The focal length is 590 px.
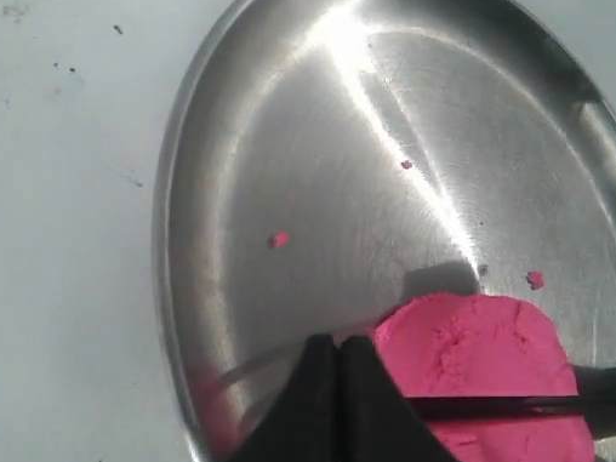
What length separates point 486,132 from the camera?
9.44 inches

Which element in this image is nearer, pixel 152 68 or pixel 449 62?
pixel 152 68

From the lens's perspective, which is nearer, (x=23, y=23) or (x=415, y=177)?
(x=23, y=23)

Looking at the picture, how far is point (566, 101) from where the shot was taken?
0.27 metres

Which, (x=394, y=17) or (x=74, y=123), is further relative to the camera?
(x=394, y=17)

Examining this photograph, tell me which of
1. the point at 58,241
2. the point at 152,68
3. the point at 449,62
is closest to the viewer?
the point at 58,241

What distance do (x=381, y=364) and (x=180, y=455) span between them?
2.75 inches

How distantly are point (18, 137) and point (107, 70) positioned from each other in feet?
0.10

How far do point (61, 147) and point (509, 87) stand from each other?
0.614ft

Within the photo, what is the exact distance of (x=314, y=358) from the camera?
103 mm

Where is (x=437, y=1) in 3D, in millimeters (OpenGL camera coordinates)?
(51, 91, -234)

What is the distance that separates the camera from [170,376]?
15.0 cm

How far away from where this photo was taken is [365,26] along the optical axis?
8.53 inches

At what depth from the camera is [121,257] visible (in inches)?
6.03

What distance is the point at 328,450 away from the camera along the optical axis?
7.8 centimetres

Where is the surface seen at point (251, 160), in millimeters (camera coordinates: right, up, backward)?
(-16, 21, -175)

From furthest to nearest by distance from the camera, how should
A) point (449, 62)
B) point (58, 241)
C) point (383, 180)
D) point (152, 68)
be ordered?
point (449, 62) > point (383, 180) > point (152, 68) > point (58, 241)

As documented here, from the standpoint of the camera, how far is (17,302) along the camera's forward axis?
139mm

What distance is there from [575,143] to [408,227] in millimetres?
121

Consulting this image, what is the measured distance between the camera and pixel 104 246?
15.2 centimetres

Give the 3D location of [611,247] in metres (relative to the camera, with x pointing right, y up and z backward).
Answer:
(0.136, -0.008, -0.264)

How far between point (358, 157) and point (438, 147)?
4.0cm
